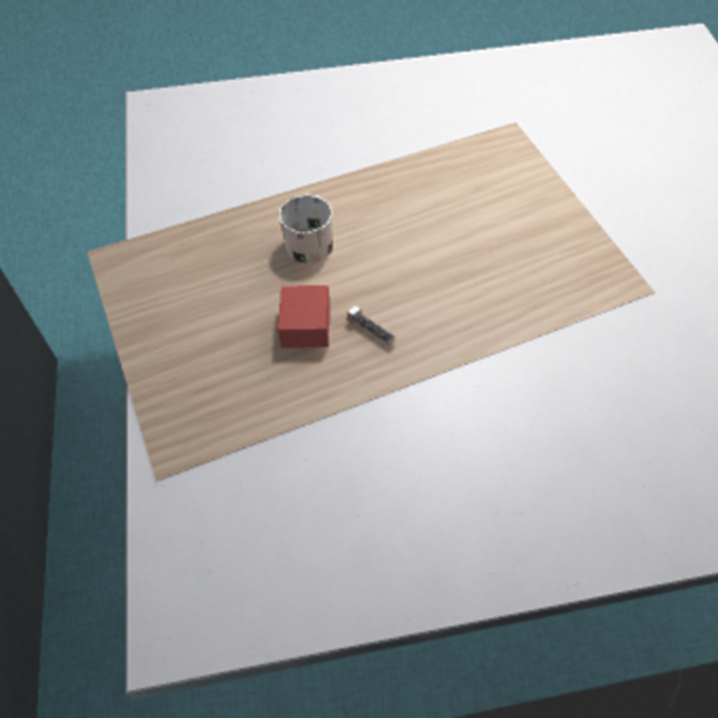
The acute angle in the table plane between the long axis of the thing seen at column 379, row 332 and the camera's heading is 46°.
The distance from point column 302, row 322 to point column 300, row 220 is 17.2 cm.
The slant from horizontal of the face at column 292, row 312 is 0°.
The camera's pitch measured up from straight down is 35°.
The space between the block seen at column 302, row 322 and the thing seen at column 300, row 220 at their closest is 6.1 cm.
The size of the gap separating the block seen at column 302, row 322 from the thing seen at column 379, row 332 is 1.9 cm.
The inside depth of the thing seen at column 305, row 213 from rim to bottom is 5.3 cm.
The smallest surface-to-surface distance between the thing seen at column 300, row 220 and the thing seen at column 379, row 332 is 9.2 cm.
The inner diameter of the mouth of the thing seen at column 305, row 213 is 5.9 cm.
